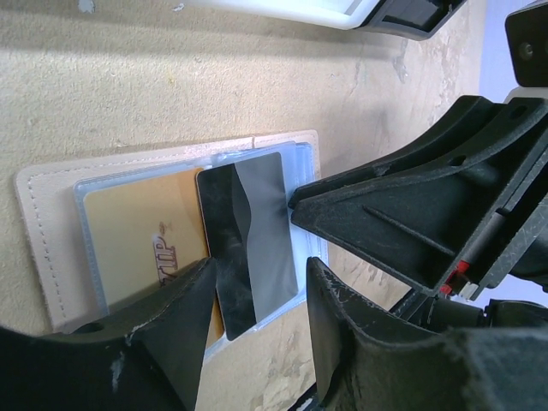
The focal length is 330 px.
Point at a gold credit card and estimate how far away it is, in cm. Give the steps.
Position in the image: (145, 223)
Edges: (94, 253), (203, 228)
Apparent size = sqrt((203 - 94)^2 + (253 - 228)^2) = 112 px
Real size ≈ 4.4 cm
Depth = focal length * real size / apparent size = 330 * 4.4 / 112 = 13.0 cm
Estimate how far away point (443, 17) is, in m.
0.244
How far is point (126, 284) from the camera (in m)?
0.126
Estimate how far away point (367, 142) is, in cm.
27.2
